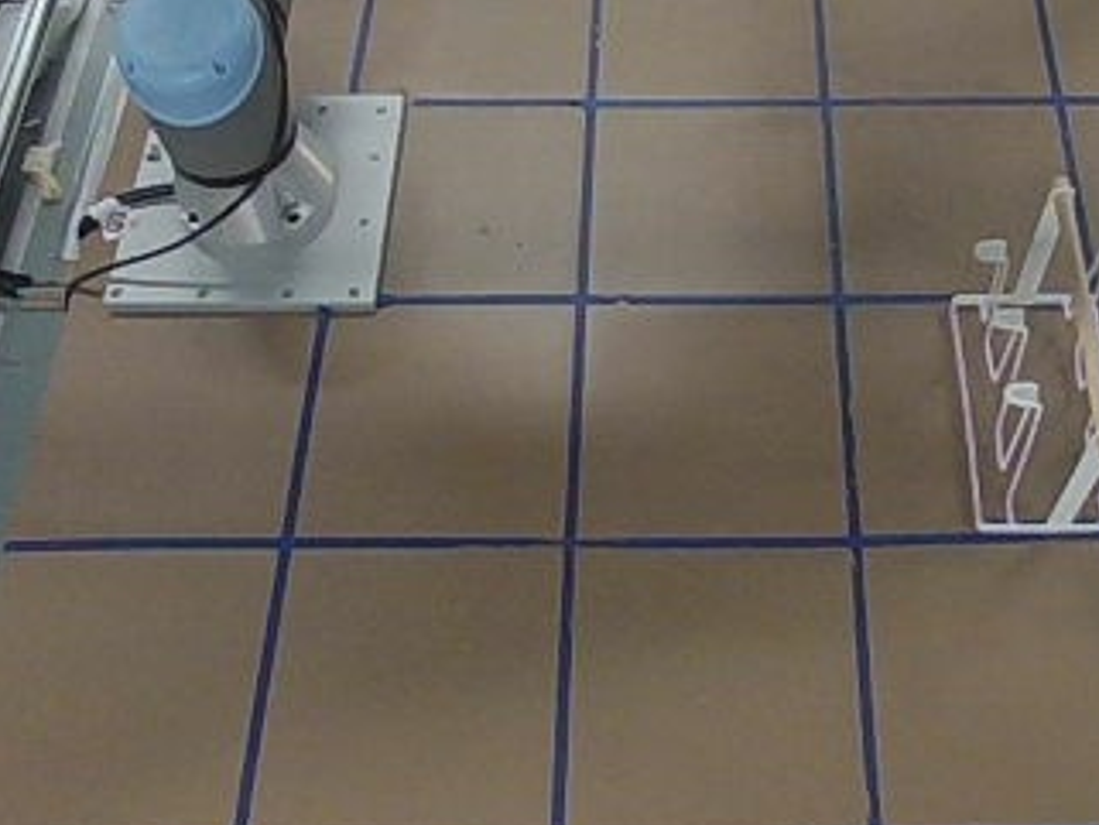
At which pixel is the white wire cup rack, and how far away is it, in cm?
(1049, 426), 111.1 cm
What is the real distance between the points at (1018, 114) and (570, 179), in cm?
46.0
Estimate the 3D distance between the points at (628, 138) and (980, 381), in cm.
43.2
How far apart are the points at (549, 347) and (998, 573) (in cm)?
44.0
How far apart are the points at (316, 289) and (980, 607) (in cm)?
66.0
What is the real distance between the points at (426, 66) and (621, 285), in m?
0.342
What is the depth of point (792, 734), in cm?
98.2
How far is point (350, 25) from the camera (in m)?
1.351
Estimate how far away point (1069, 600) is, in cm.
103.2
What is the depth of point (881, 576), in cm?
104.6
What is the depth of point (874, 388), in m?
1.131
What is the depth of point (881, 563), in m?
1.052
